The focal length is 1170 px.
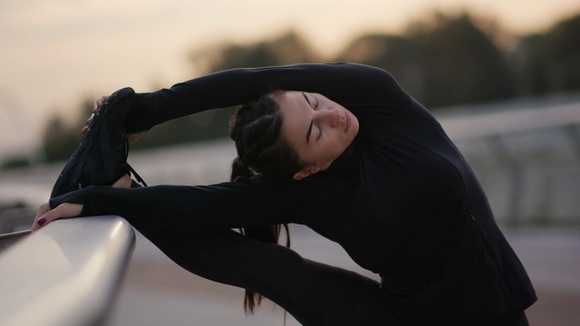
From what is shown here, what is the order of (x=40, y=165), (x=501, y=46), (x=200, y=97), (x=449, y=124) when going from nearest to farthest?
(x=200, y=97), (x=449, y=124), (x=40, y=165), (x=501, y=46)

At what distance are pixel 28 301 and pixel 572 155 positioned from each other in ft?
34.7

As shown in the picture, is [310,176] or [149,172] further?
[149,172]

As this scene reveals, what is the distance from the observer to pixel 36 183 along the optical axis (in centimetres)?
3631

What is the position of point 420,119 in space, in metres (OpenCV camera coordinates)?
(0.41, -0.14, 3.68)

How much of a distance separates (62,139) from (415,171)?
64.7 meters

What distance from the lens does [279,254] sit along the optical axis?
361 centimetres

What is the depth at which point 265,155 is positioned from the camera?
3549mm

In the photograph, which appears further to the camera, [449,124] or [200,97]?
[449,124]

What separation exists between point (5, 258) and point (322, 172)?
1.66 m

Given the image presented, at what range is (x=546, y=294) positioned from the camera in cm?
859

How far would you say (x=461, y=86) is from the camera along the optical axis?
72.4 metres

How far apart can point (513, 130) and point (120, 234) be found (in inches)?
423

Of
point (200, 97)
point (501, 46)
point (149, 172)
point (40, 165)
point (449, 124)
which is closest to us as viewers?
point (200, 97)

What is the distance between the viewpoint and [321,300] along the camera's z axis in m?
3.65

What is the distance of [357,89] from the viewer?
140 inches

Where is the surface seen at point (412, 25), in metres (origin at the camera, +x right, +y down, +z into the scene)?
(8.35, -9.34, 79.69)

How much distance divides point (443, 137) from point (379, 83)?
0.29 meters

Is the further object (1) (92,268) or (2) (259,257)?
(2) (259,257)

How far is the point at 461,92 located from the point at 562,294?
64.4 metres

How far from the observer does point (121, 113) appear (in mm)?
3482

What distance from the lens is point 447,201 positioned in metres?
3.51

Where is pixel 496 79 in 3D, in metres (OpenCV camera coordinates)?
(12.60, -5.12, 71.62)
